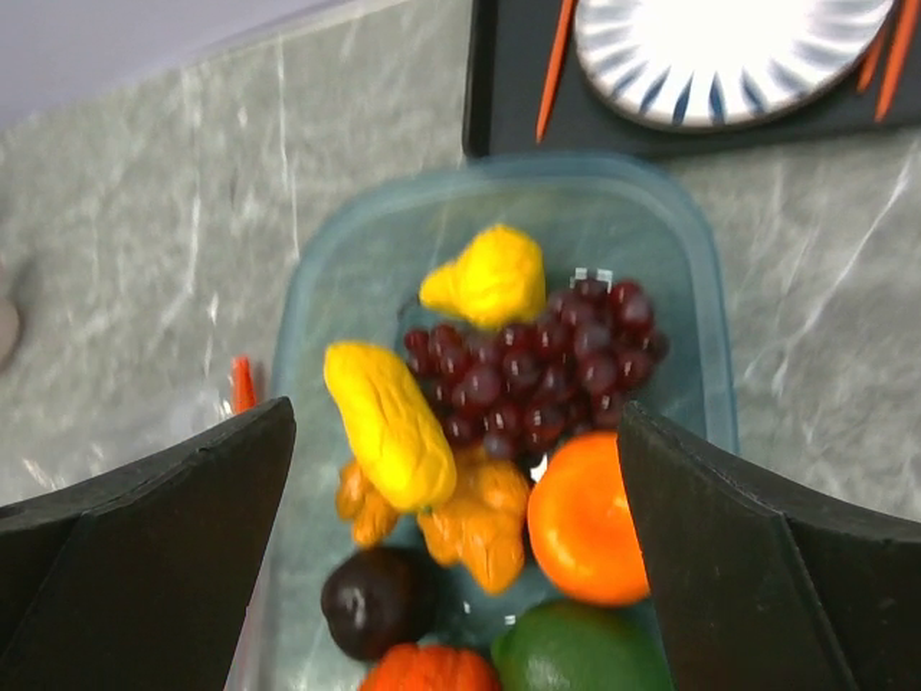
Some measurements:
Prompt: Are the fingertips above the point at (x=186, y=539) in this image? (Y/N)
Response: Y

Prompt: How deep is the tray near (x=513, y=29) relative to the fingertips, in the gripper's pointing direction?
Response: ~41 cm

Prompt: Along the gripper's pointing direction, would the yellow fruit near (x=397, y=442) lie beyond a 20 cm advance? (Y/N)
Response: N

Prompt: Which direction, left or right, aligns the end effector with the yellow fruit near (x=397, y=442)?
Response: left

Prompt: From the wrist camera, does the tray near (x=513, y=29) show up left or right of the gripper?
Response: right

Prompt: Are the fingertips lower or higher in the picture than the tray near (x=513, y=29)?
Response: lower

